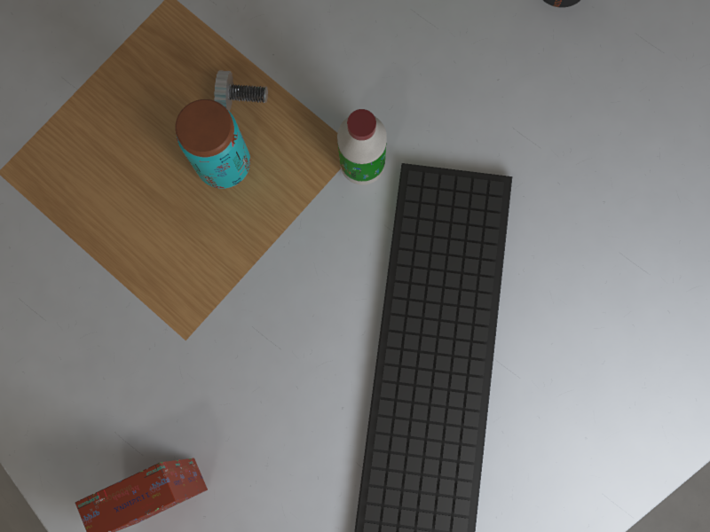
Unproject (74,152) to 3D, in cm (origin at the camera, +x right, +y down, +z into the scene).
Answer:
(-33.4, -13.6, 107.8)

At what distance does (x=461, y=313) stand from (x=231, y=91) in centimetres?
37.1

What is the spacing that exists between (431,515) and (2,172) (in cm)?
63.8

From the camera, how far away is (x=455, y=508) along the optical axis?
0.979 metres

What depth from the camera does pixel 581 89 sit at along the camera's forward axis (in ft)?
3.552

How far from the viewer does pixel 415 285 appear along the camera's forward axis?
3.362 ft

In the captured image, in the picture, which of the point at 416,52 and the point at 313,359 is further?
the point at 416,52

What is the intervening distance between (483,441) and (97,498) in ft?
1.353

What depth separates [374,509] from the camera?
0.980 m

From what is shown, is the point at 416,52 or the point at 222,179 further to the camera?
the point at 416,52

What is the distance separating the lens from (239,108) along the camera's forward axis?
1084 millimetres

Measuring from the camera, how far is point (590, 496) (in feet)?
3.267

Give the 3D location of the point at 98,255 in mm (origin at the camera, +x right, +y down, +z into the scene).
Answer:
(-300, -12, 1054)

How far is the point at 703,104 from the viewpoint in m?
1.077

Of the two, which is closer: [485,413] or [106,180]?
[485,413]

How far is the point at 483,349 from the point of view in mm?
1010

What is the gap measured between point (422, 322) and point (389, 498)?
197 millimetres

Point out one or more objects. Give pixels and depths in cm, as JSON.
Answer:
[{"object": "jar", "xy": [212, 143], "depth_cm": 93.9}, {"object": "box", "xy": [141, 496], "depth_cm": 83.5}]
